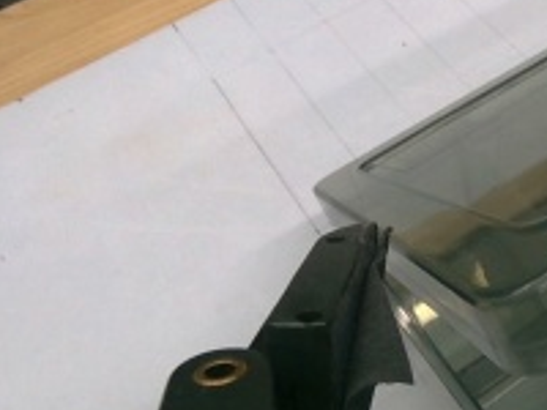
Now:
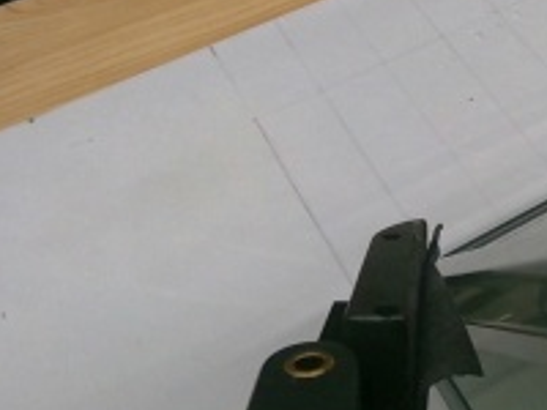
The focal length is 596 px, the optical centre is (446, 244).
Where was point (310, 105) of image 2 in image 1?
[261, 63]
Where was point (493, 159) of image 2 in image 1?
[424, 92]
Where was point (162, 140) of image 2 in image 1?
[133, 105]
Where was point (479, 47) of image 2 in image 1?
[412, 0]
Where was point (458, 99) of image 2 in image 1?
[392, 45]
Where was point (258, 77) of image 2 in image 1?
[215, 45]
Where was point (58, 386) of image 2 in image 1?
[51, 310]
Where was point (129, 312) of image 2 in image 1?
[109, 247]
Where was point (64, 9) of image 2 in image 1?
[48, 10]
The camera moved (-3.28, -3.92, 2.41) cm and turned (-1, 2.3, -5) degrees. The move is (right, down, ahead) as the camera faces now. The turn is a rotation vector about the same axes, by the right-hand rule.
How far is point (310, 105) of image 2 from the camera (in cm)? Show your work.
Match in image 1: (261, 63)
Lens distortion: small
With the camera's turn undone = (261, 63) rotated by (1, -2.3, 5) degrees = (251, 32)
Disparity in y = 32 - 105 = -73 px
Pixels from centre = 32 - 244 = -212 px
Depth = (focal length * move down - pixels from centre * move ahead) / disparity = (596 * (-3.92) - (-212) * 2.41) / (-73) = (-2336.32 - (-510.92)) / (-73) = -1825.4 / (-73) = 25.0 cm
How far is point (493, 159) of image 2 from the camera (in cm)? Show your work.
Match in image 1: (424, 92)
Lens distortion: small
With the camera's turn undone = (424, 92) rotated by (1, -2.3, 5) degrees = (414, 78)
Disparity in y = 78 - 159 = -81 px
Pixels from centre = 78 - 244 = -166 px
Depth = (focal length * move down - pixels from centre * move ahead) / disparity = (596 * (-3.92) - (-166) * 2.41) / (-81) = (-2336.32 - (-400.06)) / (-81) = -1936.26 / (-81) = 23.9 cm
